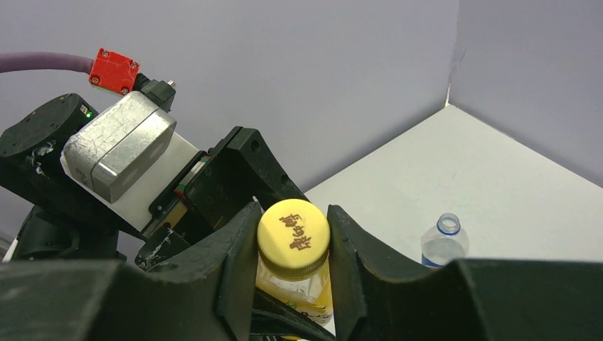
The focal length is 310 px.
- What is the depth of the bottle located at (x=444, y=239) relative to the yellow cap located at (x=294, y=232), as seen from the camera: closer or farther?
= farther
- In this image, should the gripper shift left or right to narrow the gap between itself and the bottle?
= right
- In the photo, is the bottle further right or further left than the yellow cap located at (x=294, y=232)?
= right
